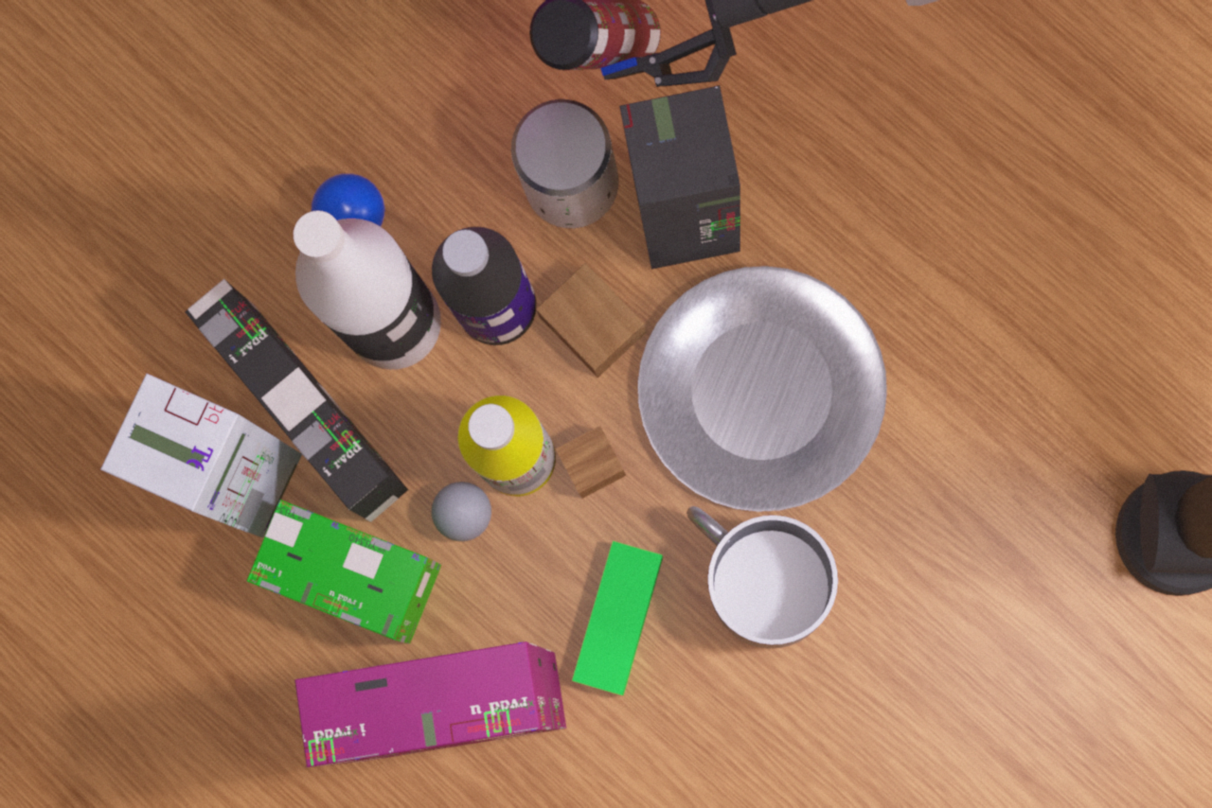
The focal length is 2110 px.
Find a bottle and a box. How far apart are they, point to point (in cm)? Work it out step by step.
Bottle: at (507, 446), depth ≈ 146.9 cm
Box: at (344, 572), depth ≈ 154.4 cm
Gap in the image plane ≈ 15.5 cm
Depth gap = 154.4 − 146.9 = 7.5 cm
Distance = √(gap in the image plane² + depth gap²) = √(15.5² + 7.5²) = 17.2 cm
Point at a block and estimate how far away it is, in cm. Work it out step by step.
Pixel: (617, 618)
Edge pixels: (597, 688), (638, 548)
Size in pixels = √((638 − 597)² + (688 − 548)²) = 146 px
True size ≈ 10.9 cm
Distance = focal length × true size ÷ size in pixels = 2110 × 10.9 ÷ 146 = 157.5 cm
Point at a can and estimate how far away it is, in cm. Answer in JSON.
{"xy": [593, 32], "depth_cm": 148.3}
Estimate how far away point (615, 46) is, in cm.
152.2
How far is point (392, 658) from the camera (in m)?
1.609
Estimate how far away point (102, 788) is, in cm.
160.8
